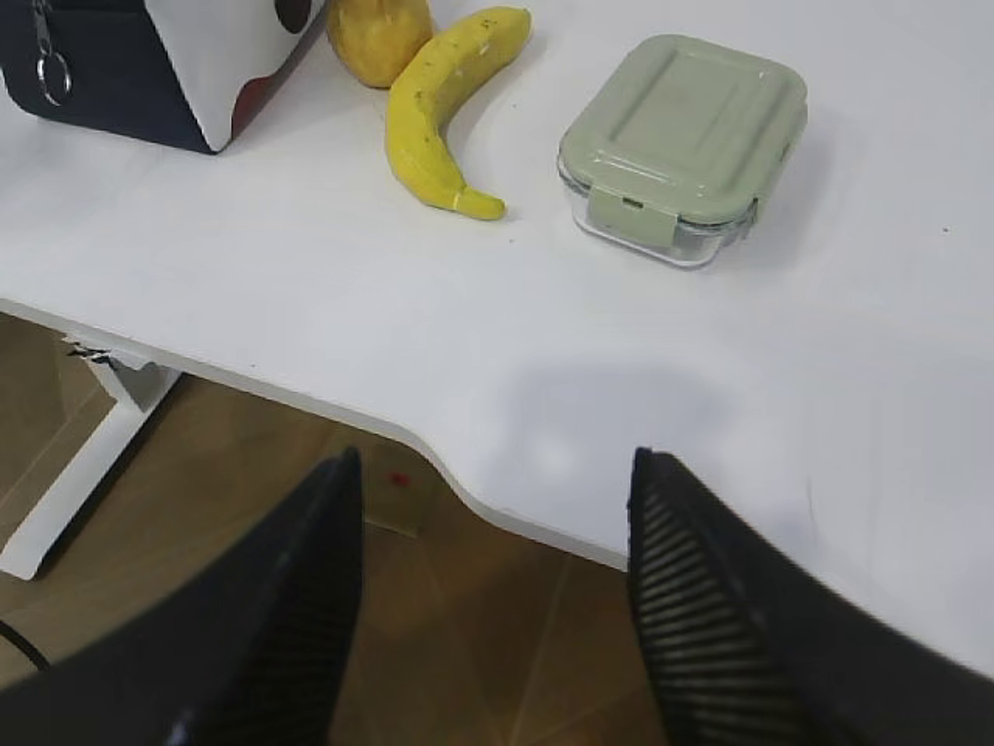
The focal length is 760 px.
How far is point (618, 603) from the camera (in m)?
1.128
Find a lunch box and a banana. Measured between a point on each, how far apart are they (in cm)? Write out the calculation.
Lunch box: pixel (685, 143), depth: about 38.5 cm
Banana: pixel (443, 104), depth: about 45.8 cm
Difference across the image: about 13.4 cm
Depth difference = 45.8 - 38.5 = 7.3 cm
Distance = sqrt(difference across the image^2 + depth difference^2) = sqrt(13.4^2 + 7.3^2) = 15.3 cm
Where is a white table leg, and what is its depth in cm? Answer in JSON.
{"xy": [79, 465], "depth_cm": 122.2}
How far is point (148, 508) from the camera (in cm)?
120.4
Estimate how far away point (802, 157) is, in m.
0.467
